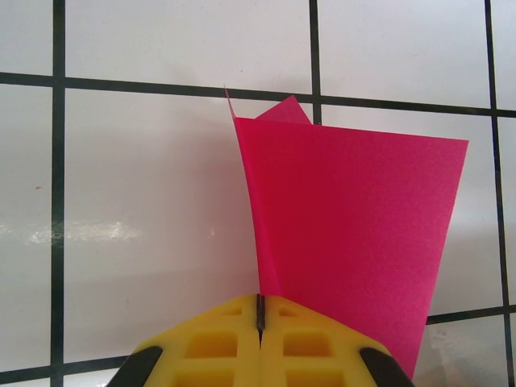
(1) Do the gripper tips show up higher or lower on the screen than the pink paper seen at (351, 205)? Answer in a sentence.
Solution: In the photo, the gripper tips appear lower than the pink paper seen at (351, 205).
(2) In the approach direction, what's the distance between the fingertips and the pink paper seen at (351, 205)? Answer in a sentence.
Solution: To be level with the pink paper seen at (351, 205), the gripper must still advance 3.6 centimeters.
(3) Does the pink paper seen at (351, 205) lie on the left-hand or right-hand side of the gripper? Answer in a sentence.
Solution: The side of the gripper that the pink paper seen at (351, 205) is on is the right.
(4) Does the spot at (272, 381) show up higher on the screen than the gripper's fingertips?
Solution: No.
